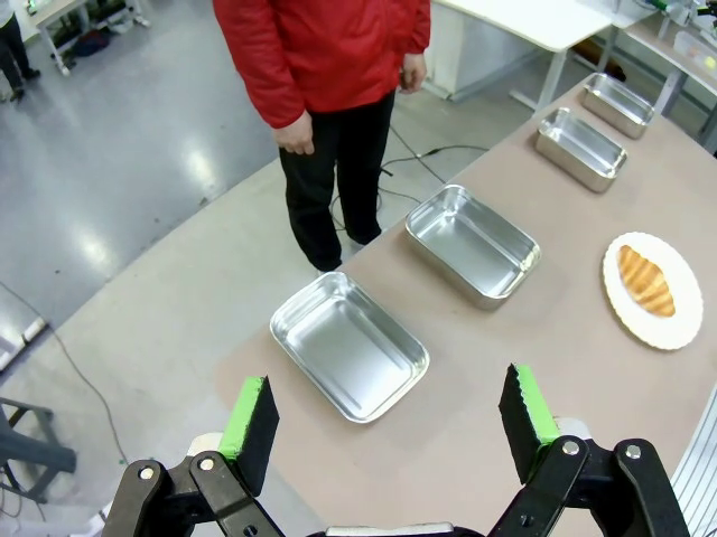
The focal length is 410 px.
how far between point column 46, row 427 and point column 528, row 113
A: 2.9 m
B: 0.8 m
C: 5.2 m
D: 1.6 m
A: 2.9 m
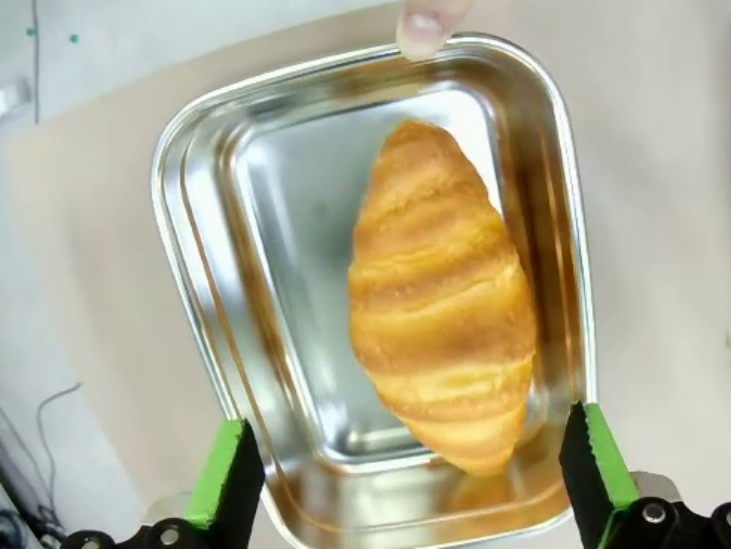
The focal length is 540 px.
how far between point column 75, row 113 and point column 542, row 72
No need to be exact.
0.2 m
